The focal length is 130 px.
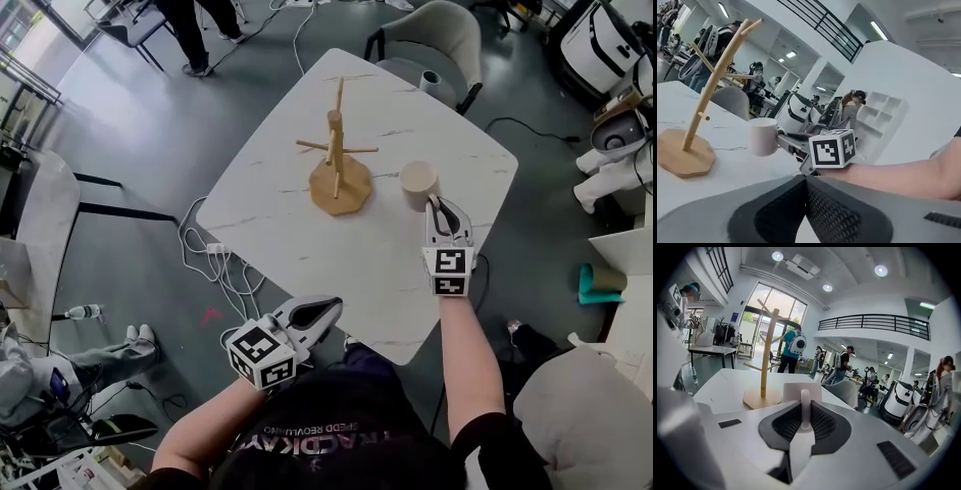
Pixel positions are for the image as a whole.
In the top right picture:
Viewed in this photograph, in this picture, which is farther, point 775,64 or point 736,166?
point 775,64

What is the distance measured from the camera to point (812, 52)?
3.632m

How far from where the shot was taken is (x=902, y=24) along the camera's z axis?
370.7cm

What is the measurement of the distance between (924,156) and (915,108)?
2.545 feet

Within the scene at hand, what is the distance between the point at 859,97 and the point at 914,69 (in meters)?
1.332

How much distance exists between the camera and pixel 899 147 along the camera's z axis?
1846mm

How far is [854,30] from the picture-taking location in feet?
12.422

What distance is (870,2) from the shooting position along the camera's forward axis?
313.6 cm

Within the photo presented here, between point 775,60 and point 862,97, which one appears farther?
point 775,60

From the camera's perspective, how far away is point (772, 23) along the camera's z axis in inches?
122.73

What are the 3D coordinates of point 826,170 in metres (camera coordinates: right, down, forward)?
(0.037, 0.102, 0.272)

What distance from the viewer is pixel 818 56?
3.654m

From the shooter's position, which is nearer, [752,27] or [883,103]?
[752,27]

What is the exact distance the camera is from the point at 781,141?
335 millimetres

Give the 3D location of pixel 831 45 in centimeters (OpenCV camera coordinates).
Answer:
(67.5, -222.9, 358.3)

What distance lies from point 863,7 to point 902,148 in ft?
14.561

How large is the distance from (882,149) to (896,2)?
503.0cm
